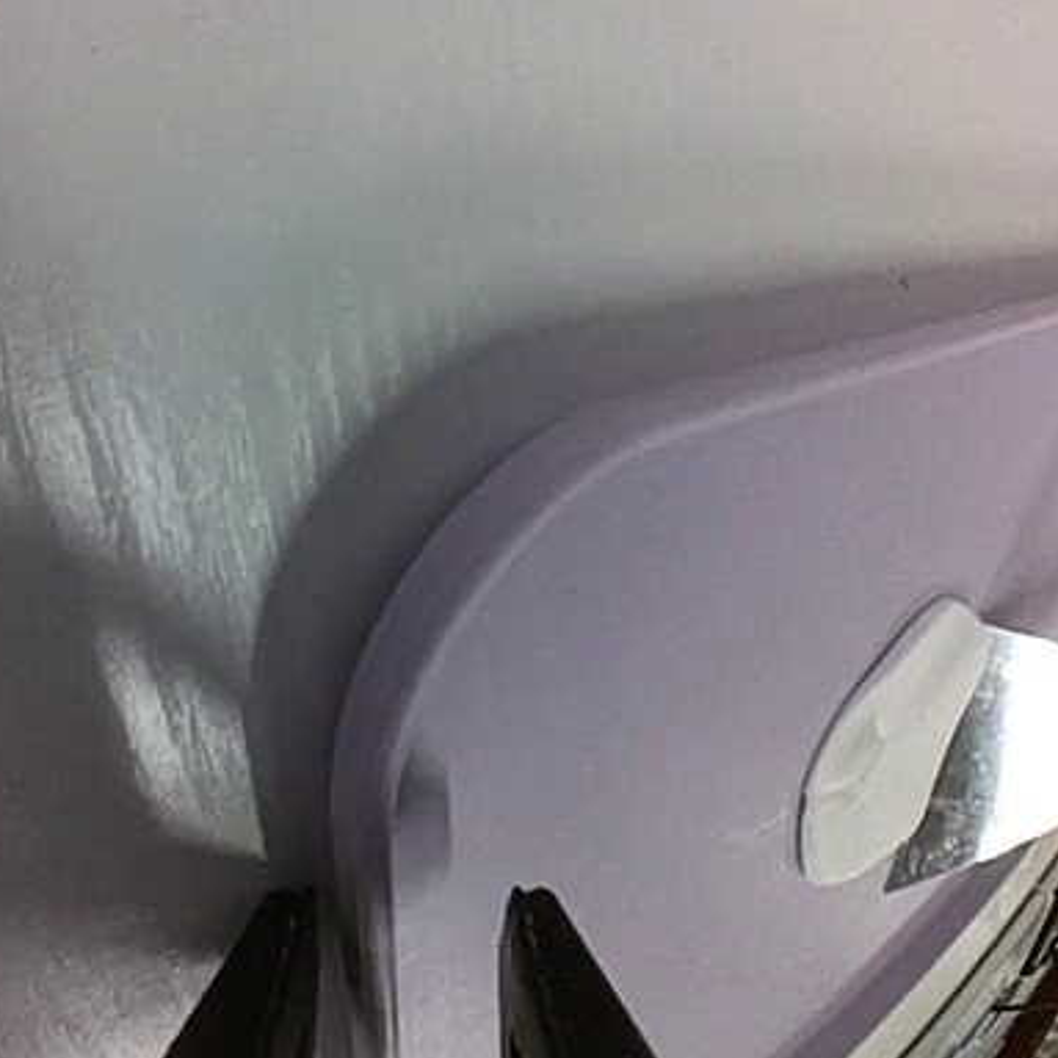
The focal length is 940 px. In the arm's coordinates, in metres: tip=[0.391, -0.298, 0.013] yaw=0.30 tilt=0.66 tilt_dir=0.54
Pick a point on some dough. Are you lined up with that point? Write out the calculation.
Dough: at (877, 763)
Where the gripper would land if lowered vertically: (397, 895)
Gap right in the image ≈ 0.115 m
Gap up in the image ≈ -0.035 m, ignoring height (the point only appears above the landing spot because of the viewpoint)
Image right, in the arm's axes = (cos(yaw), sin(yaw)) = (cos(0.30), sin(0.30)) = (0.955, 0.296)
Image up, in the arm's axes = (-sin(yaw), cos(yaw)) = (-0.296, 0.955)
Move = gap right × image right + gap up × image up = 0.115 × (0.955, 0.296) + (-0.035) × (-0.296, 0.955) = (0.120, 0.001) m
Goal = tip + move = (0.391, -0.298) + (0.120, 0.001) = (0.511, -0.297) m
Distance to move = √(0.120² + 0.001²) = 0.120 m
Lined up (within 0.02 m)? 0.120 ≥ 0.02, so no
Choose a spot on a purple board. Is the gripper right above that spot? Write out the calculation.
Purple board: at (614, 661)
Where the gripper would land if lowered vertically: (397, 895)
Gap right in the image ≈ 0.032 m
Gap up in the image ≈ 0.019 m
Image right, in the arm's axes = (cos(yaw), sin(yaw)) = (cos(0.30), sin(0.30)) = (0.955, 0.296)
Image up, in the arm's axes = (-sin(yaw), cos(yaw)) = (-0.296, 0.955)
Move = gap right × image right + gap up × image up = 0.032 × (0.955, 0.296) + 0.019 × (-0.296, 0.955) = (0.025, 0.028) m
Goal = tip + move = (0.391, -0.298) + (0.025, 0.028) = (0.416, -0.270) m
Distance to move = √(0.025² + 0.028²) = 0.038 m
Lined up (within 0.02 m)? 0.038 ≥ 0.02, so no
